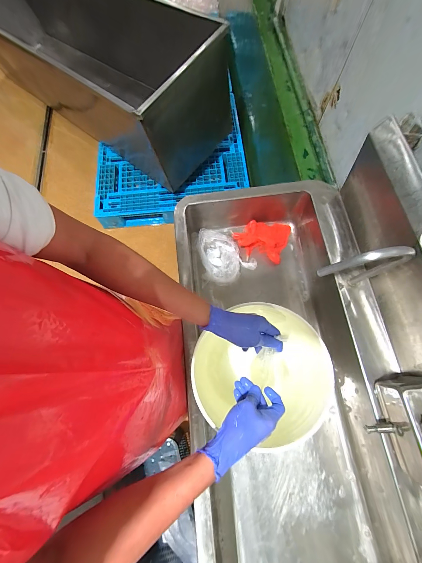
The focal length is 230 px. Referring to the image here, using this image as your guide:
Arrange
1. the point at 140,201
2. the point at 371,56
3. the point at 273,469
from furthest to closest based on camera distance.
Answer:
the point at 140,201, the point at 371,56, the point at 273,469

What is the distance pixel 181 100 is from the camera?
1.17 metres

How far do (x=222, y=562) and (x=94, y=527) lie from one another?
0.58 metres

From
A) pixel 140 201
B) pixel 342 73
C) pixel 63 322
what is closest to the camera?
pixel 63 322

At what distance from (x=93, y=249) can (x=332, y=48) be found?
1173 mm

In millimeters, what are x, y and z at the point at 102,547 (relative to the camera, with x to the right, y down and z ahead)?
(-136, 331, 276)

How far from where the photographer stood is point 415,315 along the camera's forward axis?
52.9 cm

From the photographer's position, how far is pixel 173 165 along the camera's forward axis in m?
1.43

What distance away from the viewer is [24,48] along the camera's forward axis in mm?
1461

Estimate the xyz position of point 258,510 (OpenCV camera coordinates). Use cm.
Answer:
(13.6, 66.4, 65.8)

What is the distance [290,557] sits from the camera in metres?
0.63

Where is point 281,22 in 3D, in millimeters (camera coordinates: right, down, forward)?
(392, -1444, 1373)

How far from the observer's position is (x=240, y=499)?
0.67 metres

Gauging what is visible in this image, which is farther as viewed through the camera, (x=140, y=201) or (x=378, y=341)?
(x=140, y=201)

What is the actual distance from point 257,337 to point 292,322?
14.6cm

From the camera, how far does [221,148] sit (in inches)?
73.19

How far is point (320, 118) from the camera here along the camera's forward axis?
1056mm

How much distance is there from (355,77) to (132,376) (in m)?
1.16

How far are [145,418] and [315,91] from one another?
1.42 meters

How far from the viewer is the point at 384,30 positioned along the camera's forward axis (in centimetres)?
71.5

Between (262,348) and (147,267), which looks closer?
(147,267)

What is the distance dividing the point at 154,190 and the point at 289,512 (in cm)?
182.8

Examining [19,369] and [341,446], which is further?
[341,446]
